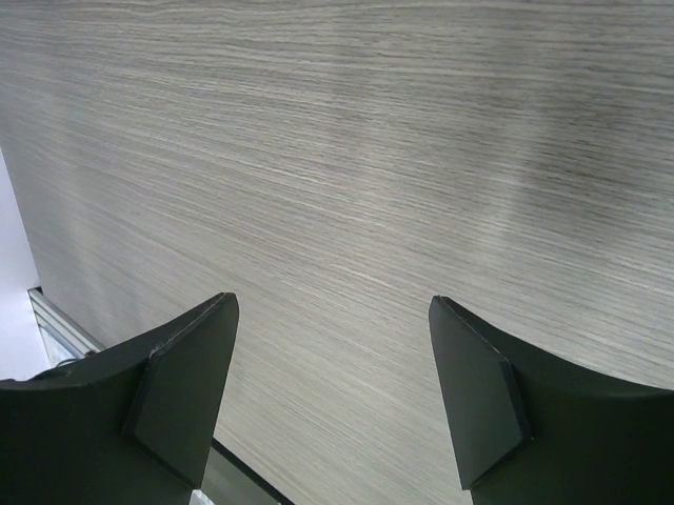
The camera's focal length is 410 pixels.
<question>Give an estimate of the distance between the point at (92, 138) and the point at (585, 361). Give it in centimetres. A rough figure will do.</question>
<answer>45</answer>
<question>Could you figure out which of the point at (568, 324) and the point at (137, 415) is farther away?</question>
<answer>point at (568, 324)</answer>
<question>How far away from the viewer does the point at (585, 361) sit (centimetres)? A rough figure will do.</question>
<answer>19</answer>
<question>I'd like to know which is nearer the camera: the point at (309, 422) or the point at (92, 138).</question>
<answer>point at (309, 422)</answer>
